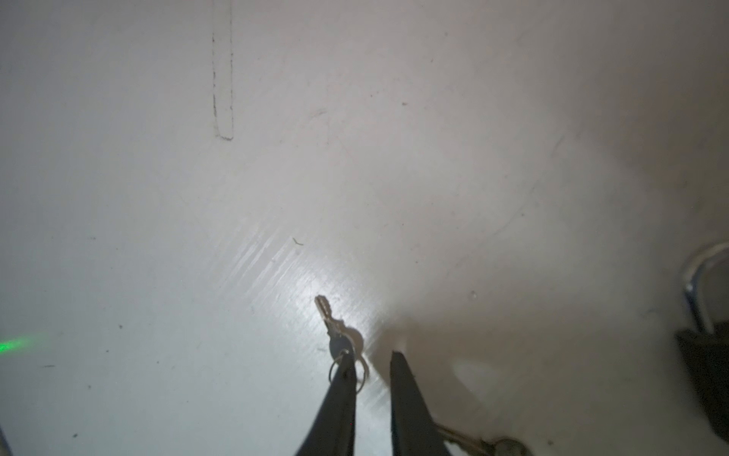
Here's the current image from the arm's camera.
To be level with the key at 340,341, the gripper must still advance 1.6 cm.
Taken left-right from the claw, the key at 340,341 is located 1.3 cm left.
